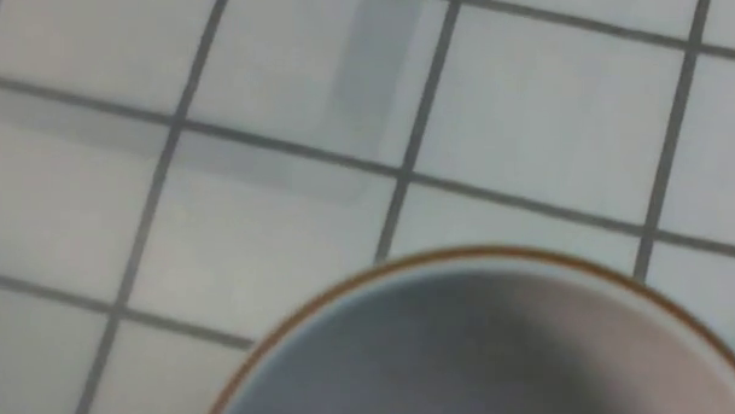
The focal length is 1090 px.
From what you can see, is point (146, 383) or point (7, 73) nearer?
point (146, 383)

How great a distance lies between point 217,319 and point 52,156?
5.0cm

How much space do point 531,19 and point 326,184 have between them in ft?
0.173

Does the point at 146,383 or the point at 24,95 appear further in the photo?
the point at 24,95

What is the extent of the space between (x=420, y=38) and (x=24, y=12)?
0.085 meters

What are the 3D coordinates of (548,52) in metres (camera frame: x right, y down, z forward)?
(0.036, -0.031, 0.218)

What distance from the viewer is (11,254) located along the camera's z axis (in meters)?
0.220

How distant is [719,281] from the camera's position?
0.198m

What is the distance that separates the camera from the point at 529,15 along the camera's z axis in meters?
0.221

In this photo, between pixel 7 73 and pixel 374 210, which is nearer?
pixel 374 210

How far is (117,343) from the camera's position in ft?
0.691

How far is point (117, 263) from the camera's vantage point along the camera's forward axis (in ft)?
0.709

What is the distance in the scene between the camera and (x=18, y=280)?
21.8 cm

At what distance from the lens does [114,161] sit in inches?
8.81

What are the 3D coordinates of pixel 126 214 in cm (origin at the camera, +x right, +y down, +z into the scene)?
(-4.8, 0.2, 21.9)

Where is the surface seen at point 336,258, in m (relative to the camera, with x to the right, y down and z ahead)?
(-0.006, 0.010, 0.210)

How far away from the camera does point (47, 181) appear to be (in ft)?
0.736

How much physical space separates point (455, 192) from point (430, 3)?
41 millimetres

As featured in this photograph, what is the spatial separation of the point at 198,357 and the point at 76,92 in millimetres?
63

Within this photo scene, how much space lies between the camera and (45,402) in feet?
0.684

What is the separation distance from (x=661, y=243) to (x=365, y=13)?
0.076 metres
